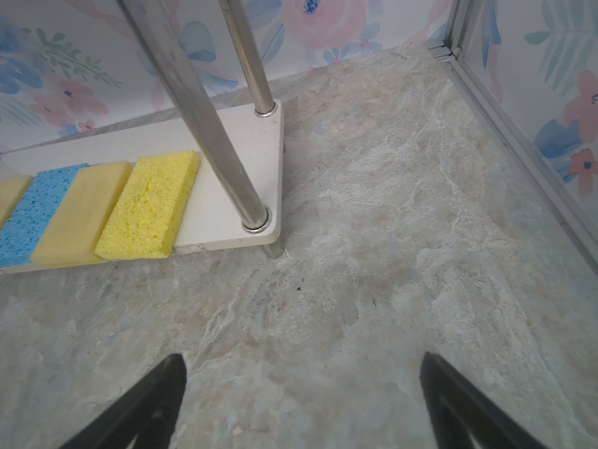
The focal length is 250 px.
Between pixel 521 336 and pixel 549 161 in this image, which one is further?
pixel 549 161

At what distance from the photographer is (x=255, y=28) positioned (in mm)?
444

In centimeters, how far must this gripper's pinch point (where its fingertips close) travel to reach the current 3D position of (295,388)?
16.2

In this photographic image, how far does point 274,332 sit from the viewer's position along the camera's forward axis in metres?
0.257

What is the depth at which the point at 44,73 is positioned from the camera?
474mm

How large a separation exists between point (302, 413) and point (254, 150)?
25.3cm

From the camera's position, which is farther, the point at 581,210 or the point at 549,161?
the point at 549,161

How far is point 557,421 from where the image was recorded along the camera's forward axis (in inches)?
7.25

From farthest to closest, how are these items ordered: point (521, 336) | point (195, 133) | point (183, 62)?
point (521, 336) > point (195, 133) > point (183, 62)

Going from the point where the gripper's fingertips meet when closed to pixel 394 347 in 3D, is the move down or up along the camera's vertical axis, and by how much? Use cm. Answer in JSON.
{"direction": "down", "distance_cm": 5.5}

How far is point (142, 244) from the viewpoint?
0.242m

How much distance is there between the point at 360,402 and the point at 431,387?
15.6 cm

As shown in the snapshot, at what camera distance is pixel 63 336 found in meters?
0.305

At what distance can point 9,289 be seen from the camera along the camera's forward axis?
0.361 meters

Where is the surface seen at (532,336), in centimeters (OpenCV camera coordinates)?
(19.9, 9.0, 21.1)

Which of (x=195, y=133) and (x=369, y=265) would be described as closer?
(x=195, y=133)

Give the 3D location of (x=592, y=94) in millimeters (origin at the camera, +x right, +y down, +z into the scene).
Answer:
(318, -132, 268)

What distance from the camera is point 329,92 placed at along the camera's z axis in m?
0.430

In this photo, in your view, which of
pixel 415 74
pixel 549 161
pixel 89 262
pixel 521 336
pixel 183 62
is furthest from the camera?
pixel 415 74

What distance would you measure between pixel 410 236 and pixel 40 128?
2.525 ft

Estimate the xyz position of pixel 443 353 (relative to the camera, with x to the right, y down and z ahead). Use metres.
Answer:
(0.127, 0.106, 0.218)

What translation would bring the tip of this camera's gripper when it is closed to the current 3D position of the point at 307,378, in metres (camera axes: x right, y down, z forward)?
(0.007, 0.082, 0.137)

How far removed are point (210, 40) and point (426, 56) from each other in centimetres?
38.1

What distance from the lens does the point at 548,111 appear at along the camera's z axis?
320 mm

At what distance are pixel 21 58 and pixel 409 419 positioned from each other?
2.496 feet

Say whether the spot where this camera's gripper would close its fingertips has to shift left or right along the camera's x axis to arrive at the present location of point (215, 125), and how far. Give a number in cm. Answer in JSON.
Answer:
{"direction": "left", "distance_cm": 5.3}

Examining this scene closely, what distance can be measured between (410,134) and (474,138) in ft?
0.257
